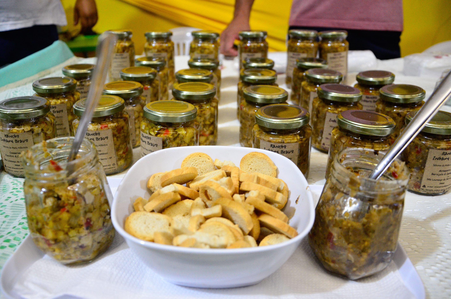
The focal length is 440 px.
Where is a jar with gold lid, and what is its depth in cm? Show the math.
Pixel: (284, 133)
Edge pixels: (261, 107), (309, 166)
Span in the image = √((309 - 261)² + (166 - 107)²) = 76 px
Physical span ≈ 9.4 cm
Distance from the camera = focal length × physical span / span in the image = 440 × 9.4 / 76 = 54.4 cm
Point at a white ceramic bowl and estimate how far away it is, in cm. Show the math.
Pixel: (212, 259)
Edge pixels: (111, 214), (306, 234)
Span in the image = √((306 - 111)² + (234 - 214)²) = 196 px
Physical span ≈ 17.3 cm
Distance from the camera = focal length × physical span / span in the image = 440 × 17.3 / 196 = 38.8 cm
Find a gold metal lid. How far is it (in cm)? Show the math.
Pixel: (366, 122)
Edge pixels: (337, 118), (394, 127)
Span in the image = √((394 - 337)² + (127 - 118)²) = 58 px
Physical span ≈ 6.9 cm
Distance from the camera = focal length × physical span / span in the image = 440 × 6.9 / 58 = 52.3 cm
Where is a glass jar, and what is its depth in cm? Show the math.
Pixel: (359, 215)
Edge pixels: (345, 276), (372, 151)
Span in the image = √((372 - 345)² + (276 - 151)²) = 128 px
Physical span ≈ 11.7 cm
Distance from the camera = focal length × physical span / span in the image = 440 × 11.7 / 128 = 40.2 cm
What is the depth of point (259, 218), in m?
0.424
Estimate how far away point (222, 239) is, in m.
0.384
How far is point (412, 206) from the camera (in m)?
0.535
